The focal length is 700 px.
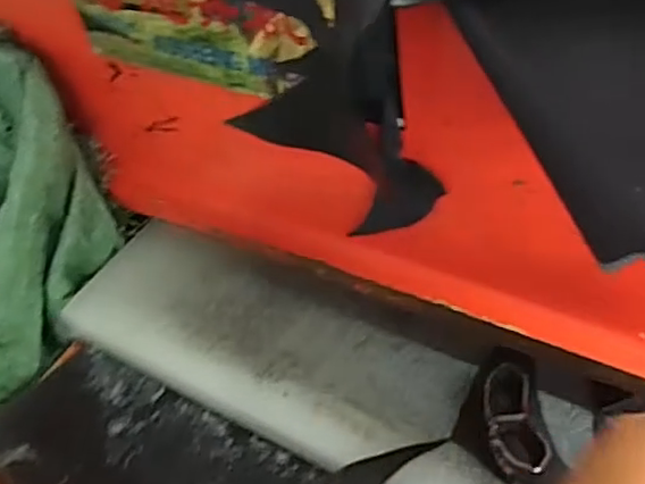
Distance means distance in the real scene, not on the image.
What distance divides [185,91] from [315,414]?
271mm

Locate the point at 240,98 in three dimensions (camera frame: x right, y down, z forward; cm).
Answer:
(-6.2, -11.0, 52.3)

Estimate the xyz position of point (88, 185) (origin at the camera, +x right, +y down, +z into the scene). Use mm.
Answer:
(-216, -55, 657)

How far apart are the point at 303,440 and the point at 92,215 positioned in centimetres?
28.4

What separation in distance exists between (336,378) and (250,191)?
0.167 metres

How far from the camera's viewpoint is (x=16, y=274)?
61.2cm

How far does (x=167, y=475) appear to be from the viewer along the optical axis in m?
0.575

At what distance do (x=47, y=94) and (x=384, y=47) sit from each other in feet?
1.084

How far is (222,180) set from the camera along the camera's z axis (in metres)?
0.595

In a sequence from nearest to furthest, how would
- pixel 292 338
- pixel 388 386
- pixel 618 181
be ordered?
1. pixel 618 181
2. pixel 388 386
3. pixel 292 338

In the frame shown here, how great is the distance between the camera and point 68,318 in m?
0.657

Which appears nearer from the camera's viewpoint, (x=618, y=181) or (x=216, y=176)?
(x=618, y=181)

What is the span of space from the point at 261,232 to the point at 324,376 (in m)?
0.129

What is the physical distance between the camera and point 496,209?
47.4 centimetres

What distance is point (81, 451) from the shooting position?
0.591 metres

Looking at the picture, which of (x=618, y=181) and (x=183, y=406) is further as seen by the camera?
(x=183, y=406)

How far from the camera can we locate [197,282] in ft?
2.162

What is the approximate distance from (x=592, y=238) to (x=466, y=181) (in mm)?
184

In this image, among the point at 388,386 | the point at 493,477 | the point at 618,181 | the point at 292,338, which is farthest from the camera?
the point at 292,338

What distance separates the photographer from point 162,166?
2.040 ft

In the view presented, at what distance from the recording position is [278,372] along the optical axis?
1.937 feet

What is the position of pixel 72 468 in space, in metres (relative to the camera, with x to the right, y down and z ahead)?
(-0.194, 0.173, 0.578)

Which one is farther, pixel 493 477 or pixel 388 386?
pixel 388 386
